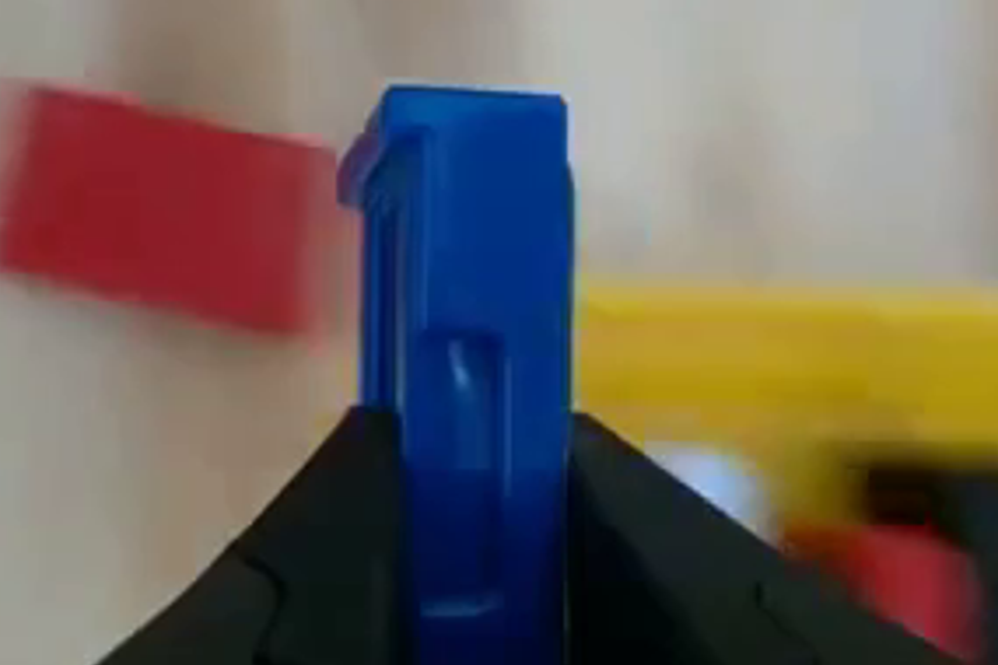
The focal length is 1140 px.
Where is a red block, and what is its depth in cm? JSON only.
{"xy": [159, 208], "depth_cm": 20.0}
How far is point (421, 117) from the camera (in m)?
0.09
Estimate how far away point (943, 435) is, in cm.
21.3
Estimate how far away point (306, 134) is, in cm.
22.0
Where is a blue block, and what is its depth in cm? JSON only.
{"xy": [453, 169], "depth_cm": 9.4}
